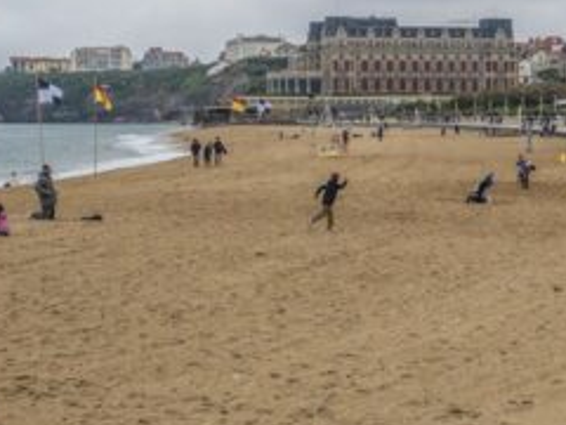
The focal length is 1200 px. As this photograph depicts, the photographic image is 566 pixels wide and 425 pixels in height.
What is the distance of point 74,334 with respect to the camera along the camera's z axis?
14502 millimetres

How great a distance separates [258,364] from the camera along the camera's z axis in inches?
489

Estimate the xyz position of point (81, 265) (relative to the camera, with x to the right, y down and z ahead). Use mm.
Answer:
(-3313, 858, 20715)

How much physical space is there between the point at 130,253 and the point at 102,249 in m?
1.17

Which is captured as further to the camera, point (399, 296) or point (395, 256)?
point (395, 256)

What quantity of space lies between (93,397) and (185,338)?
8.46 ft

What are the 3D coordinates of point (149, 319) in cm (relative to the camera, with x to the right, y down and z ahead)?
(-160, 130, 1520)

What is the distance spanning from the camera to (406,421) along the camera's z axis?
10.1m

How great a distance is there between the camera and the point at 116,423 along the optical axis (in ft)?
34.5

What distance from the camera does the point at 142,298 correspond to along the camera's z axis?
663 inches

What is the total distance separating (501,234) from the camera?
23.2m

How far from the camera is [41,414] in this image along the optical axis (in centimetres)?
1091

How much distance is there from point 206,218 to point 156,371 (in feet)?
54.6

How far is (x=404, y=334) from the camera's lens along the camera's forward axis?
13625 mm

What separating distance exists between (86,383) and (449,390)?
11.5ft

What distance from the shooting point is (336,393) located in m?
11.2

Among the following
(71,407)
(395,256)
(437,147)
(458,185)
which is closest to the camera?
(71,407)

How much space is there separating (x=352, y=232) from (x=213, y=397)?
13192 millimetres

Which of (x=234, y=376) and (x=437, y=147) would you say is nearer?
(x=234, y=376)

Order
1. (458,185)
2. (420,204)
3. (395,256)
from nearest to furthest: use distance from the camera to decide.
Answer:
(395,256)
(420,204)
(458,185)

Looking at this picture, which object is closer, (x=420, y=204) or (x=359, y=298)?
(x=359, y=298)

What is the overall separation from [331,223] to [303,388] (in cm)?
1382

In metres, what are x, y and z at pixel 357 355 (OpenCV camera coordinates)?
(0.79, 1.48, 12.67)
